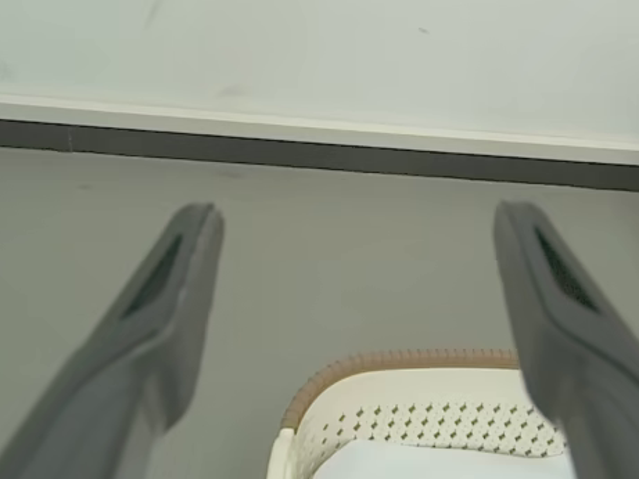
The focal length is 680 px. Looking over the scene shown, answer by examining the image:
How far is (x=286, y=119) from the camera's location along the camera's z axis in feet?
2.574

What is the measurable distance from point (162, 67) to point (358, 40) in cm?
21.7

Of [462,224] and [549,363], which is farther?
[462,224]

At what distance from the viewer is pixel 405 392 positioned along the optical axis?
1.593ft

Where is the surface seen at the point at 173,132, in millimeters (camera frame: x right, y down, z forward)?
(-169, -126, 787)

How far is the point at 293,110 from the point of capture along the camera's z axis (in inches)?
30.64

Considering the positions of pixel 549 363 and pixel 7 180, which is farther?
pixel 7 180

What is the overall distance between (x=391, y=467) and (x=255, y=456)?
0.122 metres

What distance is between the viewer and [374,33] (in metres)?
0.709

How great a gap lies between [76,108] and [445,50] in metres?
0.420

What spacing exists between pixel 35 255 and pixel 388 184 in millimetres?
406

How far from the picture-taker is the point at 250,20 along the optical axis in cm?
69.6

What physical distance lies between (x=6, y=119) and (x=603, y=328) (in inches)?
31.90

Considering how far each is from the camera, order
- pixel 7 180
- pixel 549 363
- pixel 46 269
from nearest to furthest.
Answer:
pixel 549 363 → pixel 46 269 → pixel 7 180

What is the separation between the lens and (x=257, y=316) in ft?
2.212

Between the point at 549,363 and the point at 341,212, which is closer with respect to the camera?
the point at 549,363

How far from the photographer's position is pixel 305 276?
71.6 cm

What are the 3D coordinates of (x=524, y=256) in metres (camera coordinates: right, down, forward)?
(0.029, 0.002, 0.093)

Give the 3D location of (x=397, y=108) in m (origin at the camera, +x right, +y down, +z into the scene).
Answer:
(0.092, -0.154, 0.780)

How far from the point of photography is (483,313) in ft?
2.312

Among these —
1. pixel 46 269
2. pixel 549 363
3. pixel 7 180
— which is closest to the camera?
pixel 549 363

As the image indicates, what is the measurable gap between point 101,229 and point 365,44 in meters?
0.346

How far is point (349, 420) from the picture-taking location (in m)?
0.494
